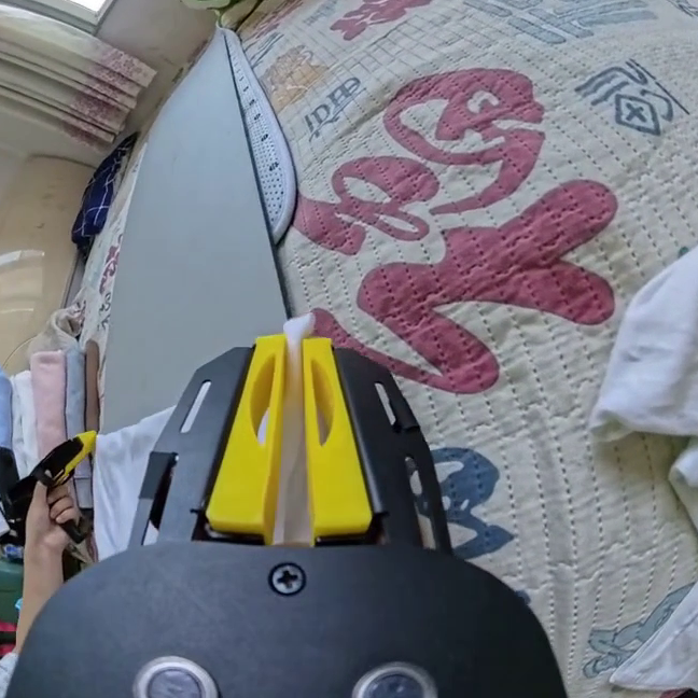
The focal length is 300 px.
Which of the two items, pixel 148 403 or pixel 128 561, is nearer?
pixel 128 561

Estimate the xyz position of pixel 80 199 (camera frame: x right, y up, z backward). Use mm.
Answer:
(-1718, 1004, -1336)

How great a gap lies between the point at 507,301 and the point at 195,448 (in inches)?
6.95

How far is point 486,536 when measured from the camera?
147 millimetres

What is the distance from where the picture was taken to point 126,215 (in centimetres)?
71.1

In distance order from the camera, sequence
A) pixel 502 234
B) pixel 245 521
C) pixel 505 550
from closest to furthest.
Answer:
pixel 245 521 → pixel 505 550 → pixel 502 234

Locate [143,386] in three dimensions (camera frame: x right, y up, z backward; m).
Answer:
(-0.292, -0.055, -0.370)

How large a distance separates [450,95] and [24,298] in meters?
1.935

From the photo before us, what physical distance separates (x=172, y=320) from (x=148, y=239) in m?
0.288

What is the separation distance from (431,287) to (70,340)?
1250 mm

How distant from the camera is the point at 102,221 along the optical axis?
3.608 feet

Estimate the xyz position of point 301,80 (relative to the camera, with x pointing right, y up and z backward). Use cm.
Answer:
(-4.9, 37.6, -32.6)

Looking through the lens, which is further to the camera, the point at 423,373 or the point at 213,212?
the point at 213,212

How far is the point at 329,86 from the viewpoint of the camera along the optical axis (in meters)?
0.292

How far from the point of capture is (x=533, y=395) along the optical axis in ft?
0.511

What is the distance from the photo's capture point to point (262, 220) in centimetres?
27.6

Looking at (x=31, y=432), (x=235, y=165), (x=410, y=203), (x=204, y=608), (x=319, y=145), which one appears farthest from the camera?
(x=31, y=432)

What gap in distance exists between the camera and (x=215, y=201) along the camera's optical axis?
344mm

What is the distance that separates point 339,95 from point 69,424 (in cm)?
85.5

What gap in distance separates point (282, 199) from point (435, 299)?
0.188m

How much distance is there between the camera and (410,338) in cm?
20.1

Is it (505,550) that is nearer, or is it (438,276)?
(505,550)

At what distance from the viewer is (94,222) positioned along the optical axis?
3.566 ft
